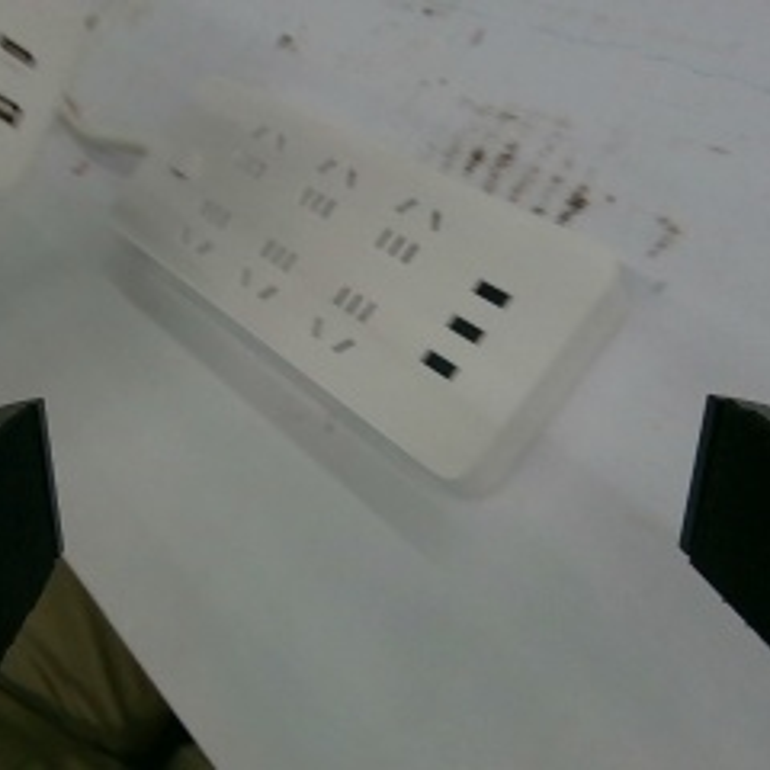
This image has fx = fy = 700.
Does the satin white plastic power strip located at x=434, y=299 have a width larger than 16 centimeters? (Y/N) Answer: N
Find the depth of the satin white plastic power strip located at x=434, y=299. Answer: Approximately 23 centimeters
